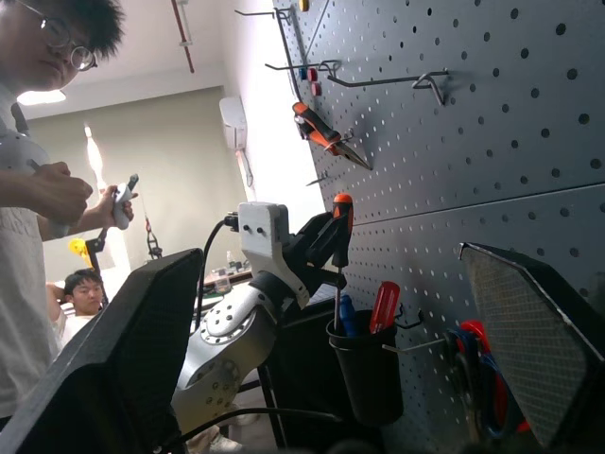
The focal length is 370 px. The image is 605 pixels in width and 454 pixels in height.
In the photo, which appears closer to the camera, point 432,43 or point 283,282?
point 432,43

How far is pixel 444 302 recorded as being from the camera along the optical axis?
0.367m

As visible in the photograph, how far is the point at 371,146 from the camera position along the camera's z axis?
442 mm

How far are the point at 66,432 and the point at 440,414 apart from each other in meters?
0.473

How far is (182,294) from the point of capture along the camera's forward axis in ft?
0.287

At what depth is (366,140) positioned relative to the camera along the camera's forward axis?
0.454 meters

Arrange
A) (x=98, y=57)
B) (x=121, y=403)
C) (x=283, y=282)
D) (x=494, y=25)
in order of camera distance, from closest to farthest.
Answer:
1. (x=121, y=403)
2. (x=494, y=25)
3. (x=283, y=282)
4. (x=98, y=57)

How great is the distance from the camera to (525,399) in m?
0.079

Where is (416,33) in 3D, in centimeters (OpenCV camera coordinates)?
(9.6, -15.8, 29.5)

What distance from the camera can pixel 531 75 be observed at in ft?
0.673

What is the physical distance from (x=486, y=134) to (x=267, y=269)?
234mm

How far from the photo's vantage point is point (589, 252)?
0.200 metres

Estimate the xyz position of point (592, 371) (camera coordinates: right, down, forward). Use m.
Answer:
(0.048, 0.023, 0.060)

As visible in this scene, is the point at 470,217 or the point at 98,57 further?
the point at 98,57

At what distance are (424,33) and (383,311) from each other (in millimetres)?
266

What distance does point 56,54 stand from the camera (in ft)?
2.348

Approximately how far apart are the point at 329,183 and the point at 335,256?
24.6 cm

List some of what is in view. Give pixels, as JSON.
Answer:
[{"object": "black cup", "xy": [364, 365]}]
